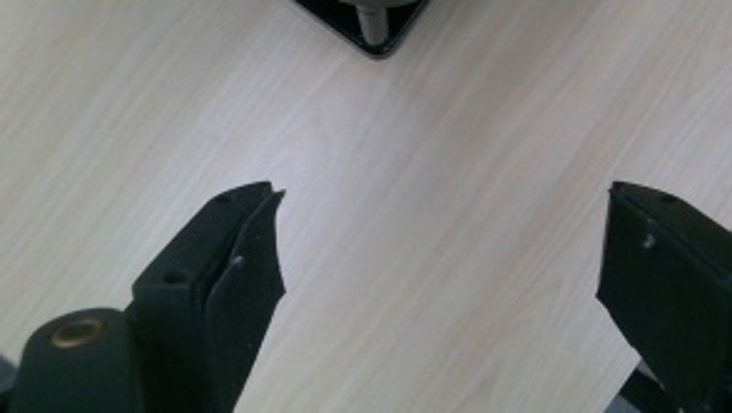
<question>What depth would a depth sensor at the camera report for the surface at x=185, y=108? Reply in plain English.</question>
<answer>I'd estimate 13.4 inches.</answer>
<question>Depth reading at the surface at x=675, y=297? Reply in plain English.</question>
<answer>Around 3.1 inches.</answer>
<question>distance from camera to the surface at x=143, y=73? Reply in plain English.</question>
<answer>Estimated at 13.4 inches.</answer>
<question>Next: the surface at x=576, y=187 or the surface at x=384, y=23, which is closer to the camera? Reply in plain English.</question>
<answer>The surface at x=384, y=23, by the look of it.</answer>
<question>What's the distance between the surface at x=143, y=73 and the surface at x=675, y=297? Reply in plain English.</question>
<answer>They're about 13.2 inches apart.</answer>
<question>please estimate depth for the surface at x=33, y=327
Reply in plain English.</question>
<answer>It's roughly 13.9 inches from the lens.</answer>
